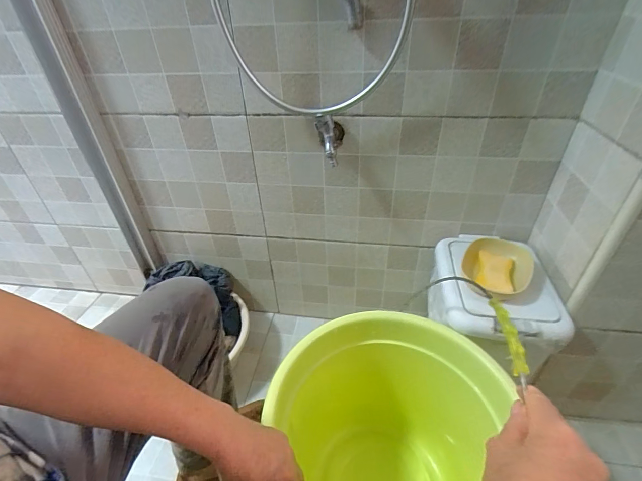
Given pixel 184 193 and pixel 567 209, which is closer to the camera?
pixel 567 209

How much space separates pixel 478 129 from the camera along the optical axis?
59.4 centimetres

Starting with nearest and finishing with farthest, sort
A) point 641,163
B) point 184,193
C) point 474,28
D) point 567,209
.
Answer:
point 641,163 < point 474,28 < point 567,209 < point 184,193

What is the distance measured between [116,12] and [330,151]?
0.46 metres

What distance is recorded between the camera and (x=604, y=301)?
0.55 m

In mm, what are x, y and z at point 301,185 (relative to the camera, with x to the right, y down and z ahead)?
(-43, -120, 730)

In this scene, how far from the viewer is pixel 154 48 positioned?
24.28 inches

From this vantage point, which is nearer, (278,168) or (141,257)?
(278,168)

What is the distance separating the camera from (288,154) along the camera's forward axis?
2.246 feet

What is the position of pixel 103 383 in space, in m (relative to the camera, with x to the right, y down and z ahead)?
(-0.192, 0.126, 0.296)

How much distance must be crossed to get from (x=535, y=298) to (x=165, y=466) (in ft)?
2.56

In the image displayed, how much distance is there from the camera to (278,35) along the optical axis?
1.864ft

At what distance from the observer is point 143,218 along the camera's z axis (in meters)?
0.84

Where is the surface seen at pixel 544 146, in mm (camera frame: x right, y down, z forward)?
(398, -168, 598)

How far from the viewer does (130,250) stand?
92.0 centimetres

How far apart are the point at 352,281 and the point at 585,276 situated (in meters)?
0.48

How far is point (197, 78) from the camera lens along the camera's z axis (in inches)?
24.48

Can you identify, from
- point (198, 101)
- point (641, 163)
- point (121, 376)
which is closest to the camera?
point (121, 376)

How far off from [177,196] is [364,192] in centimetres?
43.9

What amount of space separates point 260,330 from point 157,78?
0.66 meters

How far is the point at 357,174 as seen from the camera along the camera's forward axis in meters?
0.69

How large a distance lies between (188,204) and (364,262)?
44.8cm
